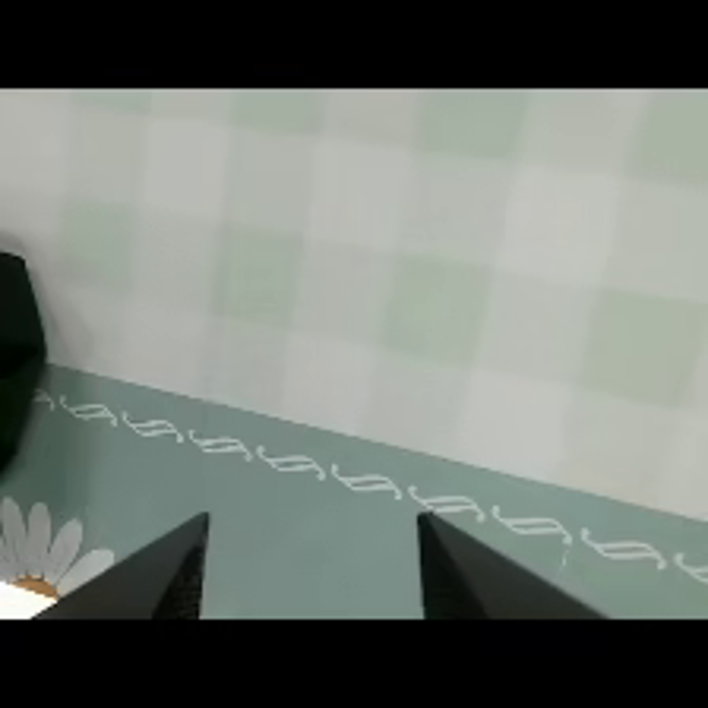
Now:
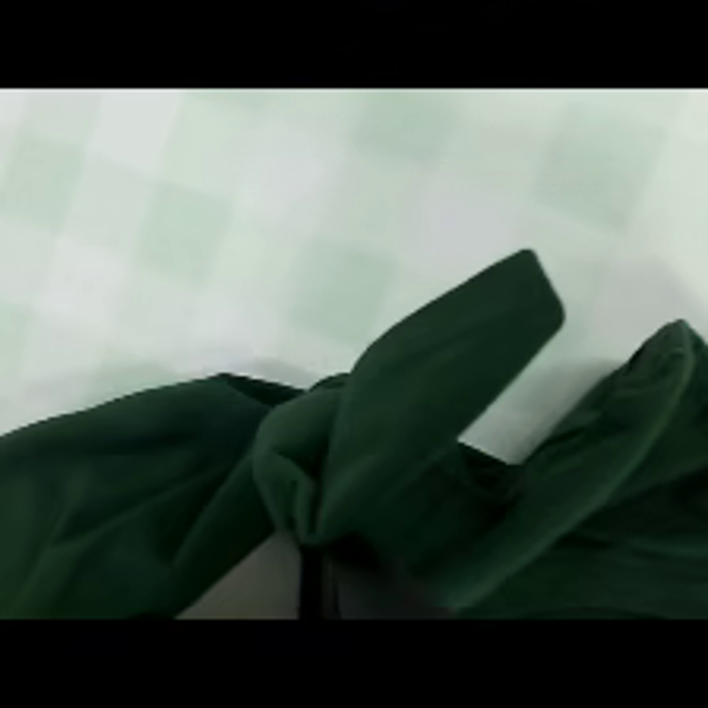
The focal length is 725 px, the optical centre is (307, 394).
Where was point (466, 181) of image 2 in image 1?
out of view
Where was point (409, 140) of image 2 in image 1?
out of view
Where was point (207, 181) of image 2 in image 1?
out of view
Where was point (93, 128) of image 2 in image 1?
out of view
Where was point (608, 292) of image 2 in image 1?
out of view
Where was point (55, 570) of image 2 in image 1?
out of view
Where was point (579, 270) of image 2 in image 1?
out of view
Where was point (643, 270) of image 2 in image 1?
out of view
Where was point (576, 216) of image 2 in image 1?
out of view
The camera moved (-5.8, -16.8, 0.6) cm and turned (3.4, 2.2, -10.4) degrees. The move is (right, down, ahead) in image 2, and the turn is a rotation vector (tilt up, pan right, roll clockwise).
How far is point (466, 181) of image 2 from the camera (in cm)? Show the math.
In image 1: out of view, so can't triangulate
Estimated depth ≈ 30.2 cm
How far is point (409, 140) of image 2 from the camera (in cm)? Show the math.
In image 1: out of view, so can't triangulate
Estimated depth ≈ 30.8 cm
